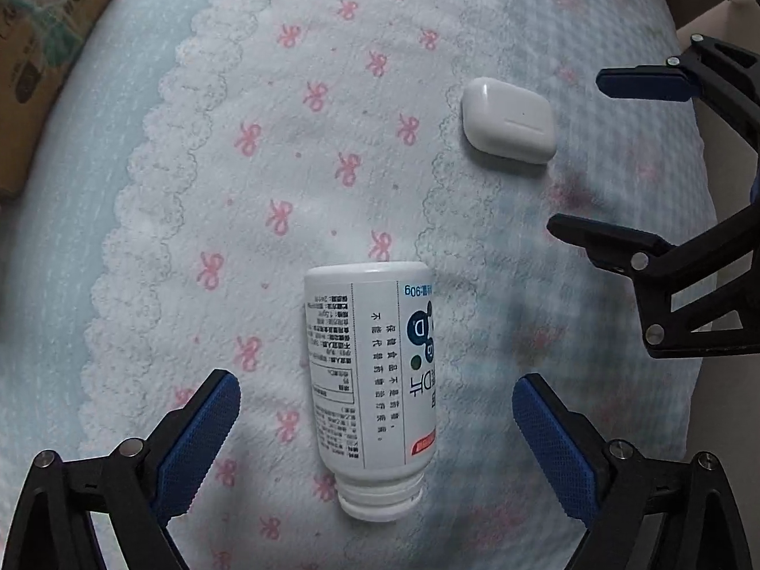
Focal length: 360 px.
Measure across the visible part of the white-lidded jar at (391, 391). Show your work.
Physical span ≈ 4.5 cm
Opposite edges: (312, 394), (435, 390)
Apparent span = sqrt((435 - 312)^2 + (394 - 390)^2) = 123 px
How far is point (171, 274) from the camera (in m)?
0.13
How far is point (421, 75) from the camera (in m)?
0.16
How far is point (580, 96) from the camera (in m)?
0.19
